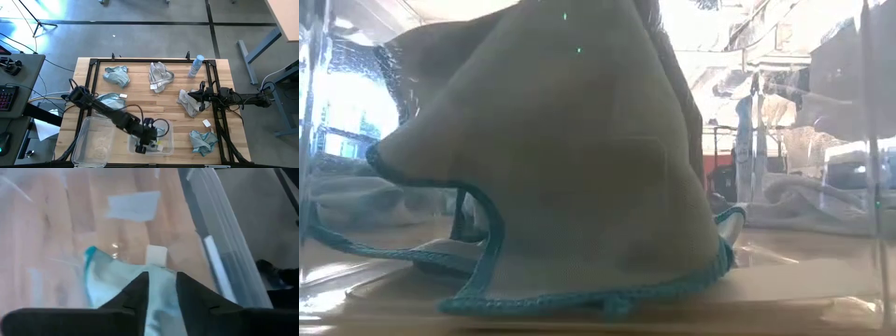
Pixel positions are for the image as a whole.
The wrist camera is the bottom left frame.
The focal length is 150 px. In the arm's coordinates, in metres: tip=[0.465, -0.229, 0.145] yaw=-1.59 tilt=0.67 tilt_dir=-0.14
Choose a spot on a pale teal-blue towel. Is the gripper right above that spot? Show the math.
Pale teal-blue towel: at (107, 280)
Going straight down, the gripper lands at: (148, 293)
Offset right in the picture ≈ -0.064 m
Offset up in the picture ≈ 0.016 m
Picture right, in the arm's axes = (cos(yaw), sin(yaw)) = (cos(-1.59), sin(-1.59)) = (-0.019, -1.000)
Picture up, in the arm's axes = (-sin(yaw), cos(yaw)) = (1.000, -0.019)
Move = offset right × picture right + offset up × picture up = -0.064 × (-0.019, -1.000) + 0.016 × (1.000, -0.019) = (0.017, 0.064) m
Goal = tip + move = (0.465, -0.229) + (0.017, 0.064) = (0.482, -0.165) m
Length of the move = √(0.017² + 0.064²) = 0.066 m
Lined up (within 0.02 m)? 0.066 ≥ 0.02, so no
